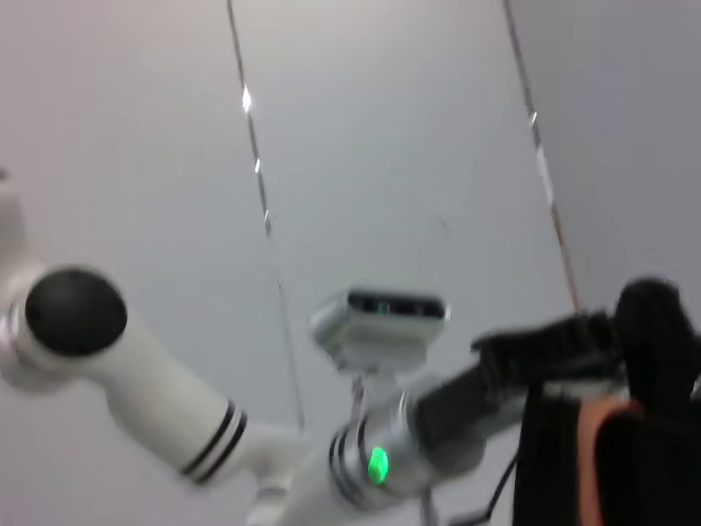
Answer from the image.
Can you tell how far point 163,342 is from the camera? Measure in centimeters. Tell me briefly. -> The distance from the camera to point 163,342 is 82 centimeters.
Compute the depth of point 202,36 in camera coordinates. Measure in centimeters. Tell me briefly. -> From the lens, point 202,36 is about 90 centimeters away.
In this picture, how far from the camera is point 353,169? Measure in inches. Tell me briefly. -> Point 353,169 appears at a camera distance of 36 inches.
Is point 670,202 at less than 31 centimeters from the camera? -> No
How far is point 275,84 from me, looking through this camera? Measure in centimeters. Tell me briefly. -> Measured from the camera, point 275,84 is 90 centimeters away.
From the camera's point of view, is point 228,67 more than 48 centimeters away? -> Yes
